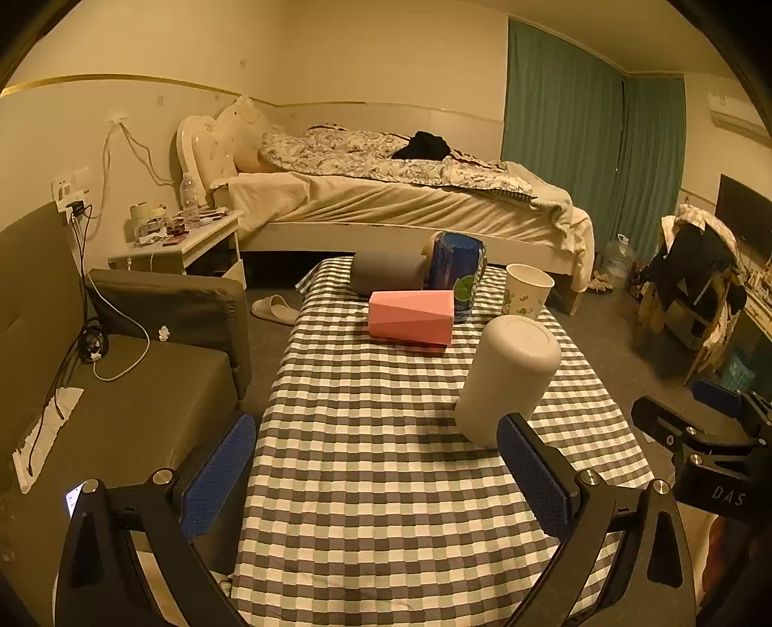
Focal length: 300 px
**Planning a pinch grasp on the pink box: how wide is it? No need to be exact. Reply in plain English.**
Something like 0.06 m.

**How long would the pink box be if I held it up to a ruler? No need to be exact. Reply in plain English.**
Around 0.09 m long.

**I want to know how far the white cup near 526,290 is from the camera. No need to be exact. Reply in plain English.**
Roughly 0.34 m.

